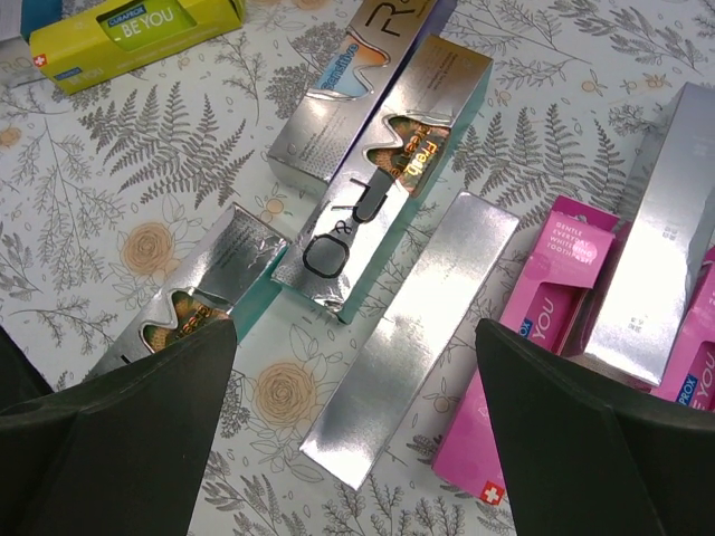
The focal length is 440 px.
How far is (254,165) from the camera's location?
1.051 feet

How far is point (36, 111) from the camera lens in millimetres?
364

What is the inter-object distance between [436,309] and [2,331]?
313 millimetres

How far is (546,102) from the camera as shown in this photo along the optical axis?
299mm

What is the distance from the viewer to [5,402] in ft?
0.982

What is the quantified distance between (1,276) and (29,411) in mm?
336

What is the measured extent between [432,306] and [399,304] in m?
0.018

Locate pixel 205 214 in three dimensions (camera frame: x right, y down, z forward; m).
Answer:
(-0.110, -0.042, 0.316)

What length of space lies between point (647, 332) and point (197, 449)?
0.212 metres

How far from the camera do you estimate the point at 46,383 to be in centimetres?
30.1

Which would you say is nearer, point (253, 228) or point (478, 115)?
point (253, 228)

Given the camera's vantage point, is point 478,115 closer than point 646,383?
No

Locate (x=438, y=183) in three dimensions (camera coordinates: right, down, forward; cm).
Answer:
(5.4, -6.0, 29.6)

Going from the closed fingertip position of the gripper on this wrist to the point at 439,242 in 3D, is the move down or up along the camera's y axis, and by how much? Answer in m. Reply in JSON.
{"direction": "up", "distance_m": 0.036}

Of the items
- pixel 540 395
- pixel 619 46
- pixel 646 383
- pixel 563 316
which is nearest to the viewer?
pixel 540 395

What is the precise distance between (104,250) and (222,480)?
18.5cm

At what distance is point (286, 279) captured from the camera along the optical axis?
25.0cm

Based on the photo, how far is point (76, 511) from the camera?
68 mm

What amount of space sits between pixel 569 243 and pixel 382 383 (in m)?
0.128

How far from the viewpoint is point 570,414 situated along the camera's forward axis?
8.3cm

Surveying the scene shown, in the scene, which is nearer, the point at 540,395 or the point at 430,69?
the point at 540,395

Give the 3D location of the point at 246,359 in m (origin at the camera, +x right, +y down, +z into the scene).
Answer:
(-0.073, 0.056, 0.285)

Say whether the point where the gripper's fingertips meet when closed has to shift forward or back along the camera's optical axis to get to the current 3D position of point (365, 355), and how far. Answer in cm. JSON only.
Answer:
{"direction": "forward", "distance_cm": 8.2}

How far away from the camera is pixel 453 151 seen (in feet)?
0.970

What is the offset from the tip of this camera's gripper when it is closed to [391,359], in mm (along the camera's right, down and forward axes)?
(19, 26, 79)

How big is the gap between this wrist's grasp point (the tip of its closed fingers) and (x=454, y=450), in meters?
0.116

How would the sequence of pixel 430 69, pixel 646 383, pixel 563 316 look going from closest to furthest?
pixel 646 383 → pixel 563 316 → pixel 430 69
